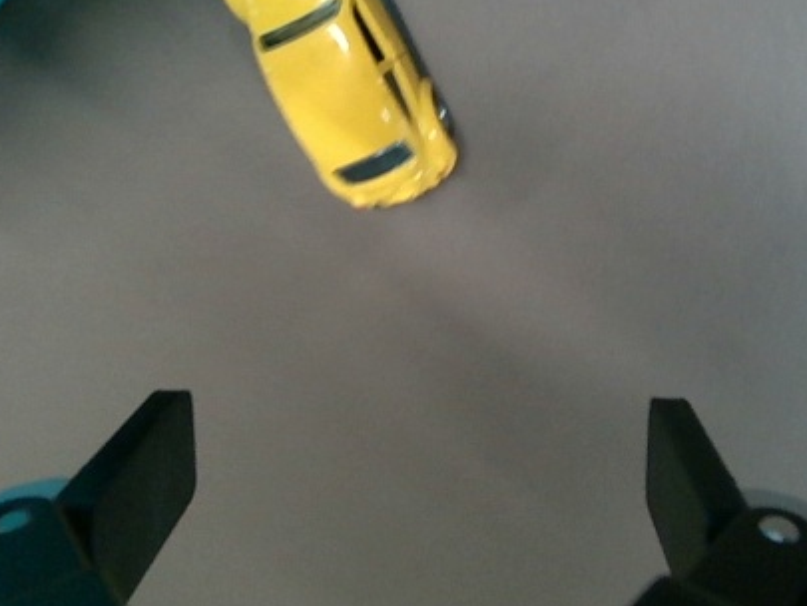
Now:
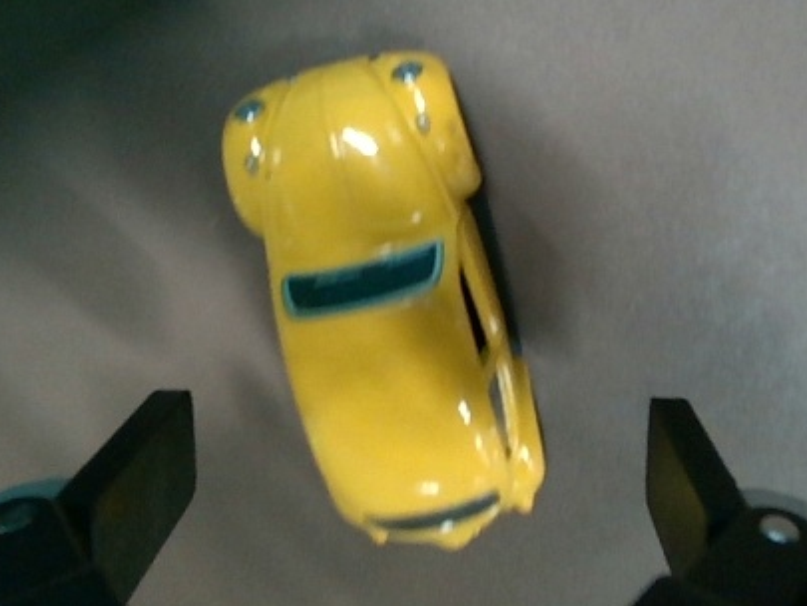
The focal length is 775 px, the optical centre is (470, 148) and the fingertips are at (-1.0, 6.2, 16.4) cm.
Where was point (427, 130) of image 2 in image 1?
out of view
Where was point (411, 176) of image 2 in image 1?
out of view
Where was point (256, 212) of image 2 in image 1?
[240, 7]
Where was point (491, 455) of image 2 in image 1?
[397, 123]
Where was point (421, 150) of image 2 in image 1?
out of view
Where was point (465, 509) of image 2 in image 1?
[389, 150]
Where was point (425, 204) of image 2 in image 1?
out of view
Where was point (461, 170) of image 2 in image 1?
out of view
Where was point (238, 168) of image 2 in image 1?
out of view
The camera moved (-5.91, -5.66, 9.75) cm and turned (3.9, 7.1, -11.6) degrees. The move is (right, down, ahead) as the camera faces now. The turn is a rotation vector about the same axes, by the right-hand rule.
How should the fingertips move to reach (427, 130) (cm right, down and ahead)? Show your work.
In image 1: out of view, so can't triangulate
Depth by eye ≈ 14.9 cm
Right of the camera = (x − centre x) × depth ÷ focal length = (427 − 470) × 14.9 ÷ 775 = -0.8 cm
Down from the camera = (y − centre y) × depth ÷ focal length = (130 − 148) × 14.9 ÷ 775 = -0.3 cm
From the fingertips = (right, down, depth) − fingertips = (-0.8, -0.3, 14.9) − (-1.0, 6.2, 16.4) = (0.2, -6.5, -1.5) cm
Is that point where the fingertips would close? no
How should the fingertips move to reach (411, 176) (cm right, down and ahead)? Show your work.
In image 1: out of view, so can't triangulate
Depth by eye ≈ 14.5 cm
Right of the camera = (x − centre x) × depth ÷ focal length = (411 − 470) × 14.5 ÷ 775 = -1.1 cm
Down from the camera = (y − centre y) × depth ÷ focal length = (176 − 148) × 14.5 ÷ 775 = 0.5 cm
From the fingertips = (right, down, depth) − fingertips = (-1.1, 0.5, 14.5) − (-1.0, 6.2, 16.4) = (-0.1, -5.7, -1.9) cm
Is that point where the fingertips would close? no
